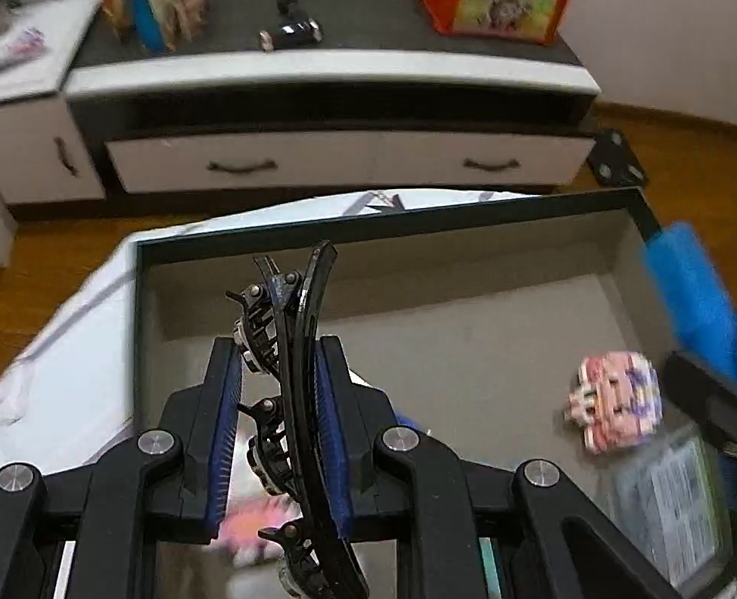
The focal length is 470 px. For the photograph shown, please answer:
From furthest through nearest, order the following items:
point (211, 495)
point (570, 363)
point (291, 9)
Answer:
point (291, 9) → point (570, 363) → point (211, 495)

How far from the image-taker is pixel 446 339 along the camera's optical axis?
24.2 centimetres

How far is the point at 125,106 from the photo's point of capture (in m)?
0.774

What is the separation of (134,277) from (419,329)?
142 millimetres

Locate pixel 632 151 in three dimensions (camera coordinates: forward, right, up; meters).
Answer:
(1.436, 0.981, 0.476)

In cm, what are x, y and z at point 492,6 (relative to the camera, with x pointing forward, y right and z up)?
(86.3, 30.8, 62.3)

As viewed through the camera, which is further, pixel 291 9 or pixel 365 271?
pixel 291 9

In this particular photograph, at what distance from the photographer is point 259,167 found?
97.8 cm

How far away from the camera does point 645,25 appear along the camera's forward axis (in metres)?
1.162

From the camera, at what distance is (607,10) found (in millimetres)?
1112

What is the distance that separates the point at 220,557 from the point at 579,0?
1.498m

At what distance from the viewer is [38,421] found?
0.609 ft

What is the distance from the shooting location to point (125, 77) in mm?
723

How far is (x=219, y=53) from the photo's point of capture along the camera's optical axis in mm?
780

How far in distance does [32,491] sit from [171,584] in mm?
124

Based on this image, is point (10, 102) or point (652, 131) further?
point (652, 131)

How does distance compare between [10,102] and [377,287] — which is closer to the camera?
[377,287]

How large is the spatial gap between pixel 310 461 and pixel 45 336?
0.633 feet

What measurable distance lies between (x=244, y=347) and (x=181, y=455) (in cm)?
4.5

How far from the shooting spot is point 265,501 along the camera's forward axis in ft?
0.551

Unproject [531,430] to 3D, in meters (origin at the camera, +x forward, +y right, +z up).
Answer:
(0.227, 0.087, -0.069)

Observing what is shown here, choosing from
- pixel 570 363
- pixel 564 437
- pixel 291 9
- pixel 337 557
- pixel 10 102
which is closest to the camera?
pixel 337 557

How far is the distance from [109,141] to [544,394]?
943 millimetres
